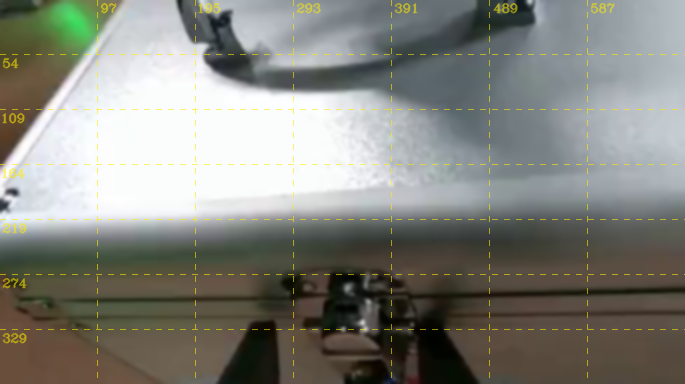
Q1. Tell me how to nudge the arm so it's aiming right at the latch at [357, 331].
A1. right: 3 mm and up: 14 mm

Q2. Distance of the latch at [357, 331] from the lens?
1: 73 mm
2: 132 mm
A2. 2

